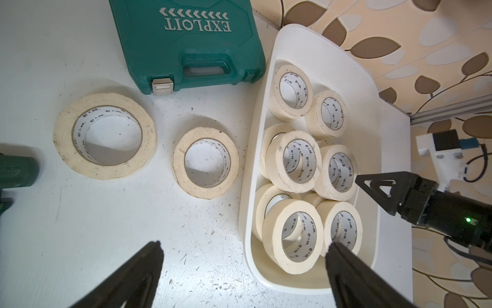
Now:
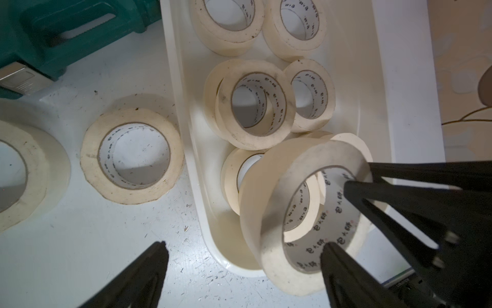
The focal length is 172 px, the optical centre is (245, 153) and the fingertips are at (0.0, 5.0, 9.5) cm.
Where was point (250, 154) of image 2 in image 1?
[279, 192]
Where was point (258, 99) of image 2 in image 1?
[292, 155]
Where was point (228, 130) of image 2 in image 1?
[277, 170]
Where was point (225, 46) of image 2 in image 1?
[284, 115]
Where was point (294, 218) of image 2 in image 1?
[300, 255]
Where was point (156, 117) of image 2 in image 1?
[230, 142]
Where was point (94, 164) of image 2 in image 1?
[181, 157]
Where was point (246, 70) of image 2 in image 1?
[297, 136]
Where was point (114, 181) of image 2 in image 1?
[187, 174]
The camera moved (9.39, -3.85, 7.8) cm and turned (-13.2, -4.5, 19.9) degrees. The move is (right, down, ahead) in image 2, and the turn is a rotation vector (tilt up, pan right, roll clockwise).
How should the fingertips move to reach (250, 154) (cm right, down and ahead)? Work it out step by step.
Same point in image 1: (279, 192)
Lens distortion: small
With the camera's turn undone = (279, 192) rotated by (13.2, 4.5, -19.9) degrees = (297, 137)
Disparity in x = 297 - 250 = 47 px
Pixels from centre = 297 - 245 = 52 px
Depth = (focal length × move right - pixels from centre × move ahead) / disparity = (172 × 9.39 - 52 × 7.8) / 47 = (1615.08 - 405.6) / 47 = 1209.48 / 47 = 25.7 cm
Right of the camera = (x - centre x) × depth / focal length = (250 - 245) × 25.7 / 172 = 0.7 cm
Down from the camera = (y - centre y) × depth / focal length = (154 - 153) × 25.7 / 172 = 0.1 cm
From the fingertips = (right, down, depth) - fingertips = (0.7, 0.1, 25.7) - (0.0, 5.0, 9.5) = (0.7, -4.9, 16.2) cm
Would closing now pinch that exact spot? no
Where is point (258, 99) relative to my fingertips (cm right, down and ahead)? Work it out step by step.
Same point in image 1: (292, 155)
Lens distortion: small
With the camera's turn undone = (292, 155) rotated by (13.2, 4.5, -19.9) degrees = (299, 95)
Disparity in x = 299 - 258 = 41 px
Pixels from centre = 299 - 245 = 54 px
Depth = (focal length × move right - pixels from centre × move ahead) / disparity = (172 × 9.39 - 54 × 7.8) / 41 = (1615.08 - 421.2) / 41 = 1193.88 / 41 = 29.1 cm
Right of the camera ≈ 2.3 cm
Down from the camera ≈ -8.4 cm
From the fingertips = (right, down, depth) - fingertips = (2.3, -8.4, 29.1) - (0.0, 5.0, 9.5) = (2.3, -13.4, 19.6) cm
Would closing now pinch that exact spot? no
